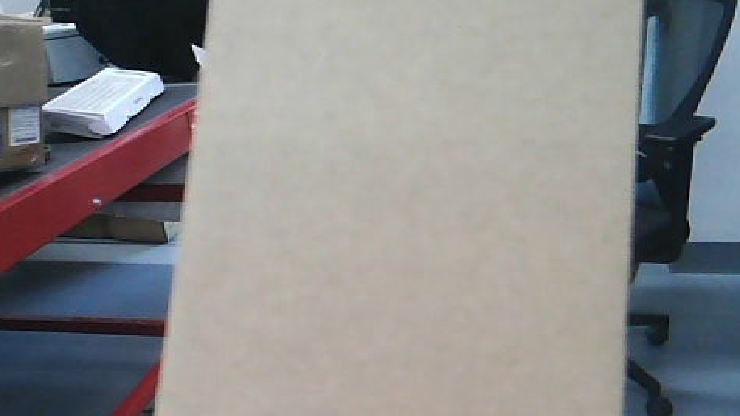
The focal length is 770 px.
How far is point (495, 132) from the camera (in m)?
0.08
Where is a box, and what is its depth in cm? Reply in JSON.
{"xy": [397, 317], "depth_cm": 7.9}
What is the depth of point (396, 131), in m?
0.08
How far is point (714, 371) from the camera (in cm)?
216.6
